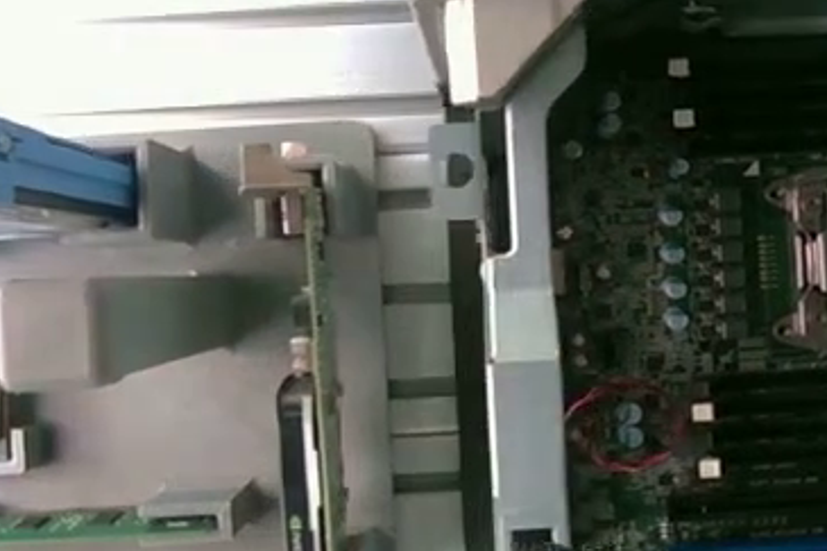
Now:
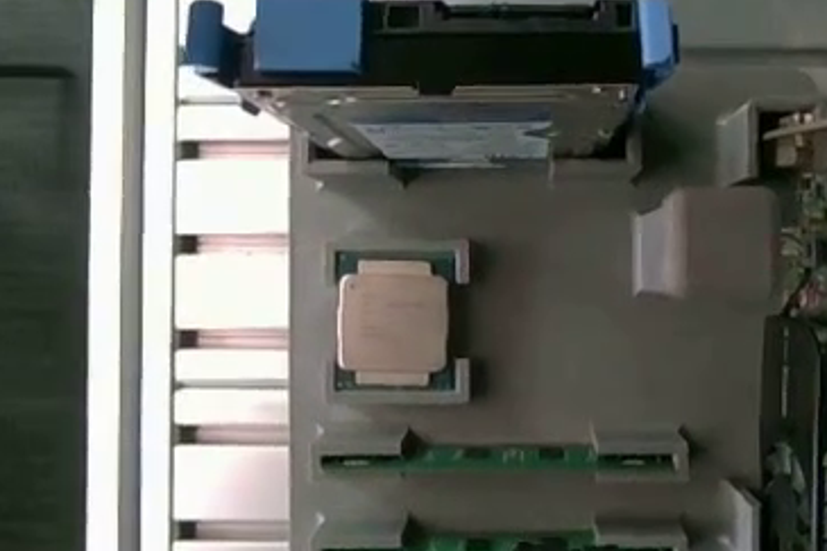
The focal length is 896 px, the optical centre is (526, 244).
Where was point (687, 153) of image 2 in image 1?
[242, 210]
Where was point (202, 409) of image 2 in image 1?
out of view
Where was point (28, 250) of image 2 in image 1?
out of view
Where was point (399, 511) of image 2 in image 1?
out of view
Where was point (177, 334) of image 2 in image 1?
out of view
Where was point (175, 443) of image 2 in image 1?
out of view
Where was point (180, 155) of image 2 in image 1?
out of view
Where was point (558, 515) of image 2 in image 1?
out of view
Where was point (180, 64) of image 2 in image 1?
out of view
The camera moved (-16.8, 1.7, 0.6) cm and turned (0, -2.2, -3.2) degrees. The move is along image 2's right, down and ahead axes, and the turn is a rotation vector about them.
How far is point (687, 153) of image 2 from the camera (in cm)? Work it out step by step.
Match in image 1: (242, 210)
Lens distortion: small
Without the rotation = (242, 210) rotated by (0, 2.2, 3.2) degrees = (282, 196)
Disparity in x = 282 - 687 = -405 px
Pixels from centre = 282 - 526 = -244 px
Depth = (focal length * move right - pixels from centre * move ahead) / disparity = (896 * (-16.8) - (-244) * 0.6) / (-405) = (-15052.8 - (-146.4)) / (-405) = -14906.4 / (-405) = 36.8 cm
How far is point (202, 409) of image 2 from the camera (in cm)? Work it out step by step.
Match in image 1: out of view, so can't triangulate
Estimated depth ~ 37.2 cm
